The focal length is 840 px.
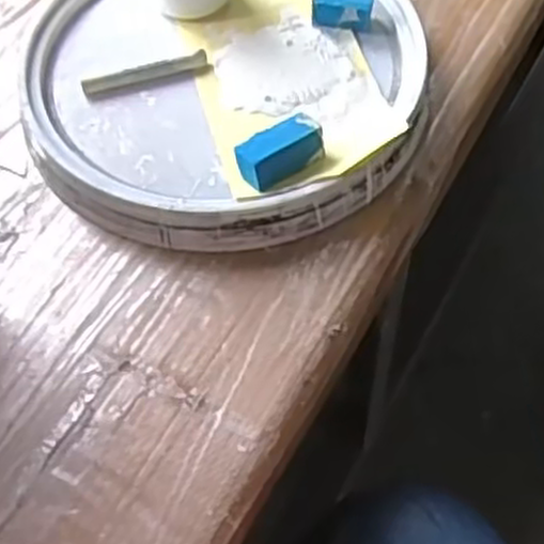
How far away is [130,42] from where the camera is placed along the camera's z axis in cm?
65.2

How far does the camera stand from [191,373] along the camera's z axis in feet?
1.69

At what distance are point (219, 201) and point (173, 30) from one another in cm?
18.4

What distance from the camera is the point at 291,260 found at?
0.56 meters

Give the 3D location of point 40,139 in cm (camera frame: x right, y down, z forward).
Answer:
(-16.1, -9.1, 58.7)

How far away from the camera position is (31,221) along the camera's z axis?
0.58 meters

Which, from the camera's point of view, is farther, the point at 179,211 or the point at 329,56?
the point at 329,56

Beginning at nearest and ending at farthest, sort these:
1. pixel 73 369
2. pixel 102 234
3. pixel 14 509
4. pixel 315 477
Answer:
pixel 14 509 → pixel 73 369 → pixel 102 234 → pixel 315 477

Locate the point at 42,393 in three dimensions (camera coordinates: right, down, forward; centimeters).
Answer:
(-14.1, 7.5, 51.5)

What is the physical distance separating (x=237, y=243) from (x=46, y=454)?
179mm

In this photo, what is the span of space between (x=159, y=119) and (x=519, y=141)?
0.90 metres

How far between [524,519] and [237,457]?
0.91 meters

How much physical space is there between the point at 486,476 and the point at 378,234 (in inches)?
32.53

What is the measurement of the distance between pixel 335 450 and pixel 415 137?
545mm

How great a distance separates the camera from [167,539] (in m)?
0.46

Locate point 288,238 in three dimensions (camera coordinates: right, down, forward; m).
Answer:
(0.011, -0.022, 0.563)

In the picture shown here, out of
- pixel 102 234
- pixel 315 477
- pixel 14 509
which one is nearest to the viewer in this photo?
pixel 14 509

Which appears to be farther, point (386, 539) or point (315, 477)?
point (315, 477)

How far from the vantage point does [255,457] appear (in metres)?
0.49

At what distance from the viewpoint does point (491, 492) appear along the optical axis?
1.27 metres

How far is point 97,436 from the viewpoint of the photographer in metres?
0.49

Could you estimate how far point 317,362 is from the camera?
521 mm
